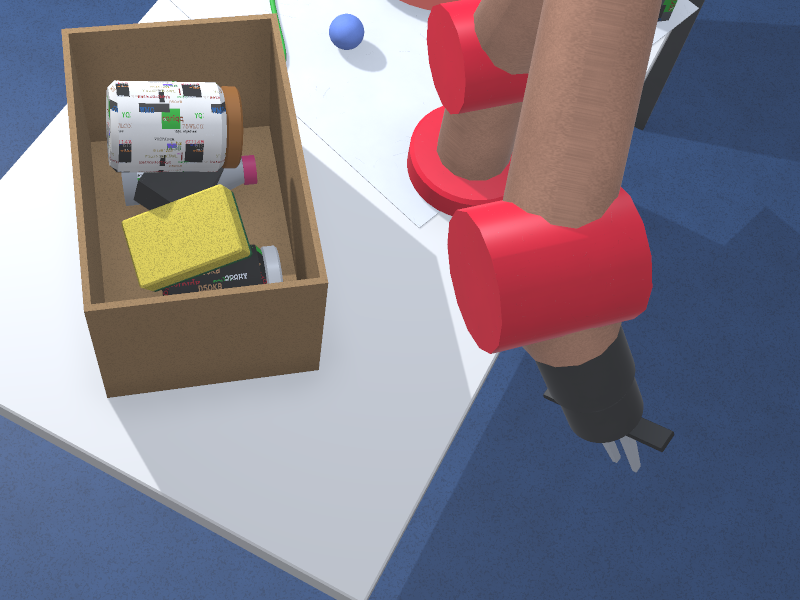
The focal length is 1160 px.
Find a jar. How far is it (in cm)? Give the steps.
Pixel: (173, 126)
Edge pixels: (106, 126), (242, 126)
Span in pixels = 242 - 106 = 136 px
Actual span ≈ 11.9 cm
Distance = focal length × actual span / span in pixels = 1160 × 11.9 / 136 = 101.5 cm
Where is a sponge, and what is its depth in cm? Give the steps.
Pixel: (186, 238)
Edge pixels: (131, 258), (241, 218)
Span in pixels = √((241 - 131)² + (258 - 218)²) = 117 px
Actual span ≈ 10.4 cm
Distance = focal length × actual span / span in pixels = 1160 × 10.4 / 117 = 103.1 cm
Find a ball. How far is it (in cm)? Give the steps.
Pixel: (346, 31)
Edge pixels: (346, 14), (346, 49)
Span in pixels = 49 - 14 = 35 px
Actual span ≈ 3.8 cm
Distance = focal length × actual span / span in pixels = 1160 × 3.8 / 35 = 125.9 cm
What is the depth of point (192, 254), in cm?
102.4
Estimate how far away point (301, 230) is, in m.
1.07
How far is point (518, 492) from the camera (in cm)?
175.9
